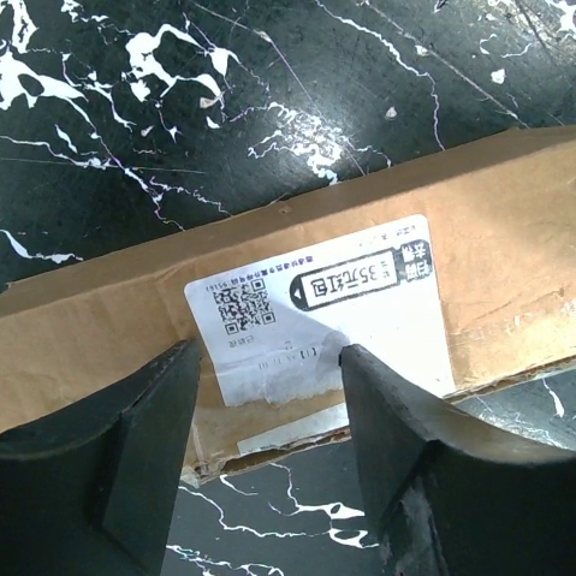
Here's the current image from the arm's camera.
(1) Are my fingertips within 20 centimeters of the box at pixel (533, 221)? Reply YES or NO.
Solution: YES
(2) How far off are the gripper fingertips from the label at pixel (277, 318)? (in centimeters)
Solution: It's 1.3 centimeters.
